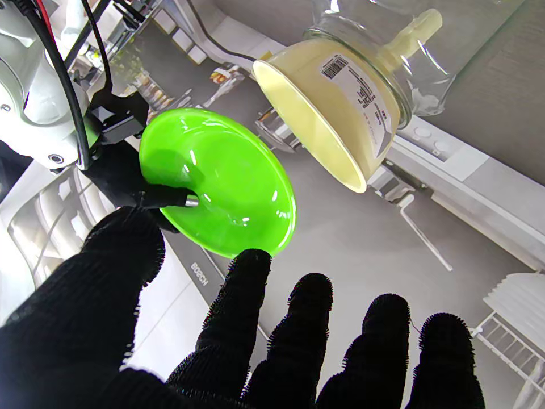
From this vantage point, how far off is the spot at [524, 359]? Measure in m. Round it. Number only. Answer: 0.36
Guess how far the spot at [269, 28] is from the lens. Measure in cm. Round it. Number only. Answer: 75
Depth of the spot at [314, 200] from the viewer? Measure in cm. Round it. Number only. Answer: 57
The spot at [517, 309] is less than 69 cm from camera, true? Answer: Yes.
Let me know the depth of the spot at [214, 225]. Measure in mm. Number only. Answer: 365
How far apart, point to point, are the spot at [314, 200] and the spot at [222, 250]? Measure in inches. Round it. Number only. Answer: 10
